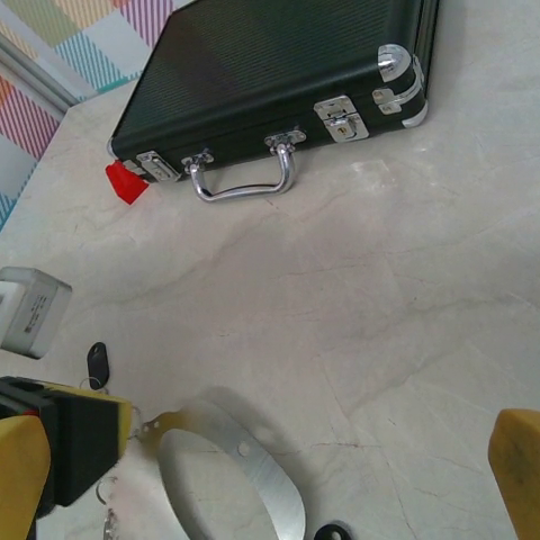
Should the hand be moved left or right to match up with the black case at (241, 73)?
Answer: left
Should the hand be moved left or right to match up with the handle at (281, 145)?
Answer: right
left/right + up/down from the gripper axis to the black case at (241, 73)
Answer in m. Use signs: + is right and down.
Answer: (-0.02, -0.06)
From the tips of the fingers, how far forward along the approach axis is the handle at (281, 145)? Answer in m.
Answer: 0.28
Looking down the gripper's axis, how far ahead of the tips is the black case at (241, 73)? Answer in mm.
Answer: 317
